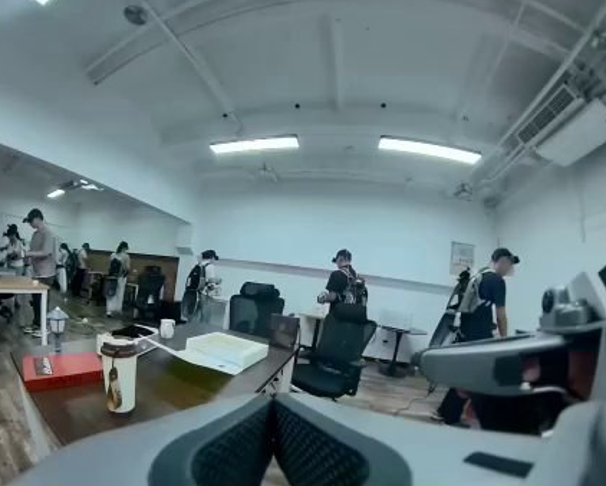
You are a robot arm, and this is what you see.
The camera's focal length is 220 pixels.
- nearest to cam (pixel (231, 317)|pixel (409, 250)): pixel (231, 317)
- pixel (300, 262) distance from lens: 3.74 m
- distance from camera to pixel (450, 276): 3.34 m
